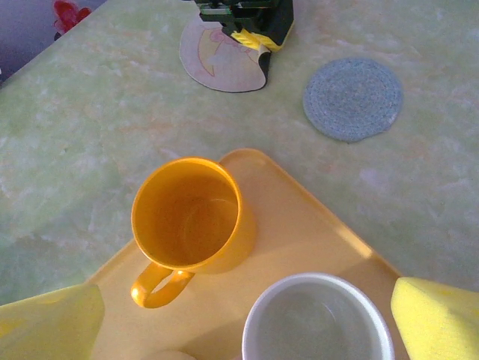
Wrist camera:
More than 15 centimeters wide: is that true of the grey woven coaster at (353, 99)? Reply YES or NO.
=> NO
depth from camera for the white cup at (318, 323)
Report lengths in centimeters.
=> 24.5
What's the distance to the yellow cup at (188, 217) from the camera position? Report lengths in centimeters.
=> 29.5
Tell me which of the white coaster at (221, 52) and the grey woven coaster at (353, 99) sits nearer to the lens.
=> grey woven coaster
